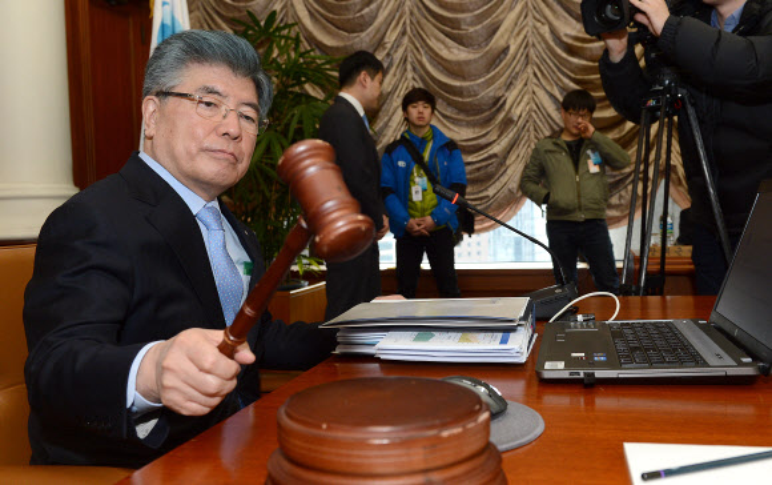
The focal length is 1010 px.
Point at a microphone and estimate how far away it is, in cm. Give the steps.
Pixel: (541, 296)
Edges: (438, 184), (566, 304)
Apparent size = sqrt((566 - 438)**2 + (304 - 184)**2) = 175 px
Physical size ~ 31.0 cm
Distance = focal length * physical size / apparent size = 1010 * 31.0 / 175 = 178.9 cm
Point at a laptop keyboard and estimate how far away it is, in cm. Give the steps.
Pixel: (652, 345)
Edges: (611, 336), (704, 360)
Apparent size = sqrt((704 - 611)**2 + (360 - 336)**2) = 96 px
Physical size ~ 13.2 cm
Distance = focal length * physical size / apparent size = 1010 * 13.2 / 96 = 138.9 cm
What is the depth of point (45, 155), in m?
2.674
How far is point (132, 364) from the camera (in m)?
1.196
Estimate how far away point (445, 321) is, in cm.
144.9
